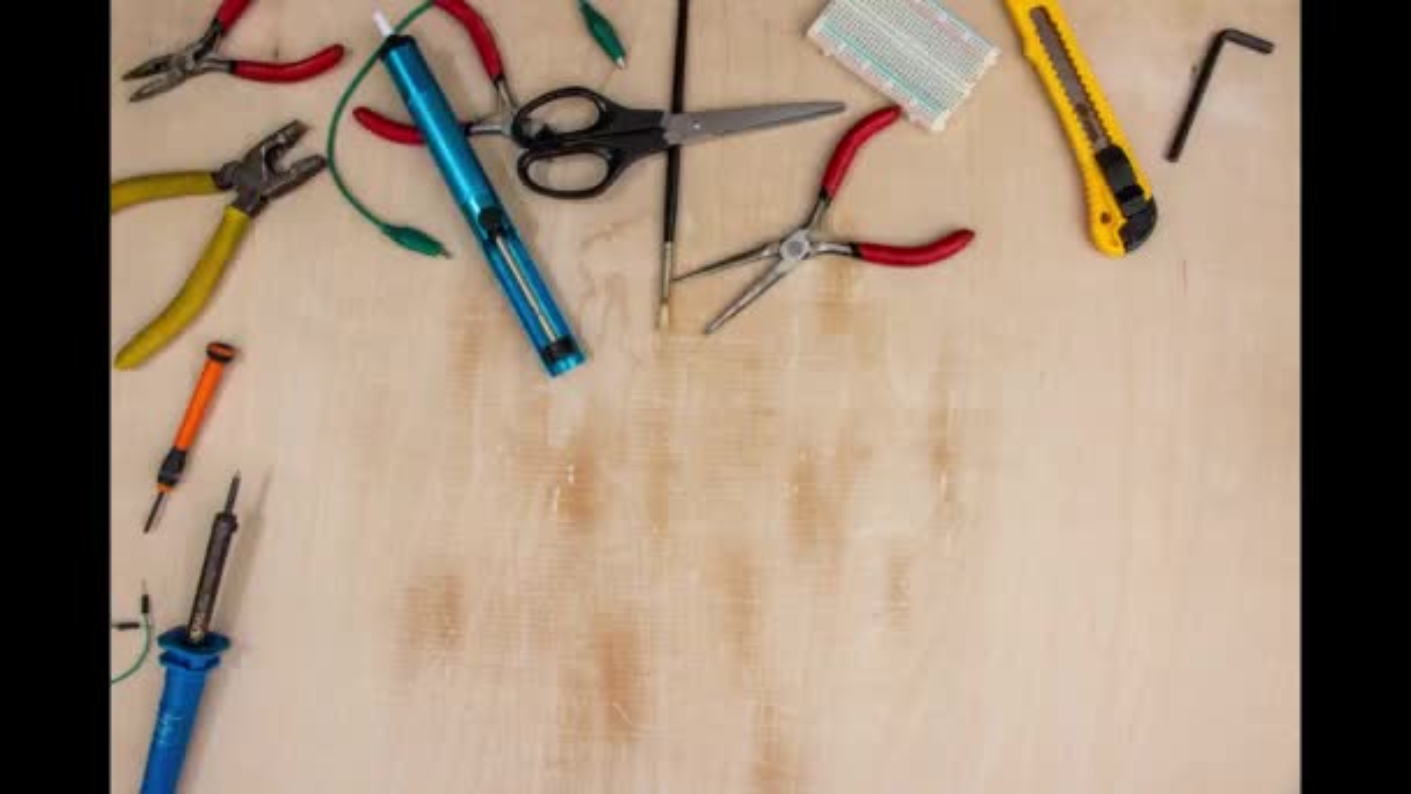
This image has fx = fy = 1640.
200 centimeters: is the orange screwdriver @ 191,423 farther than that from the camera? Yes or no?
no

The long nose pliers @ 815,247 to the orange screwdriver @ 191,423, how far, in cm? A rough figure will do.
Best guess: 32 centimeters.

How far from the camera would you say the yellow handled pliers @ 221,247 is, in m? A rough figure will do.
Approximately 0.82 meters.

